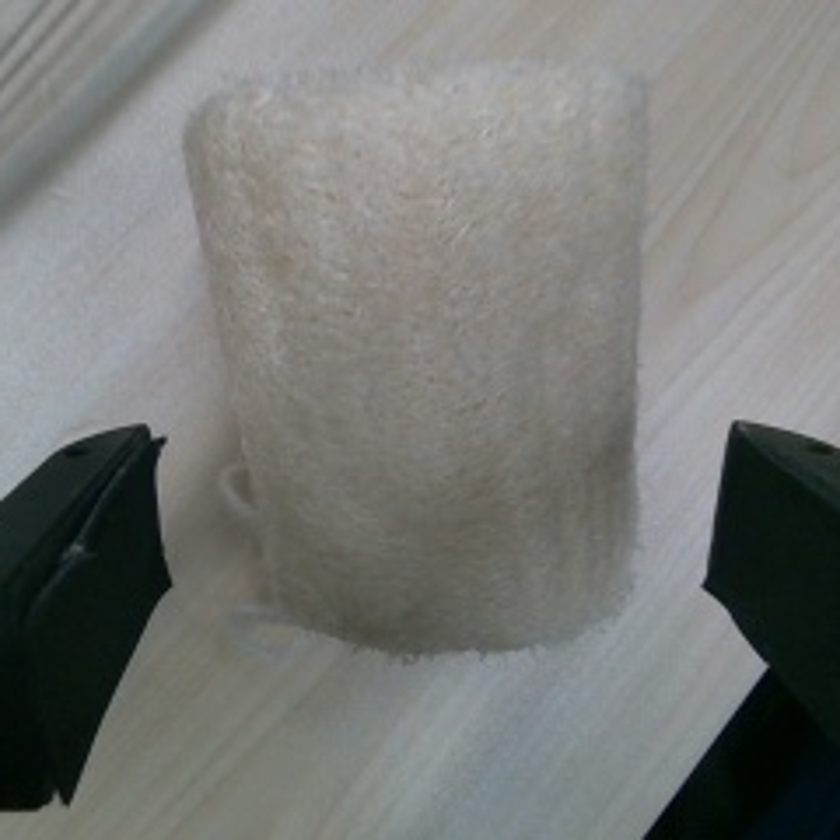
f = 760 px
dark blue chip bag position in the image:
not in frame
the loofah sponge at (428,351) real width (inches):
2.2
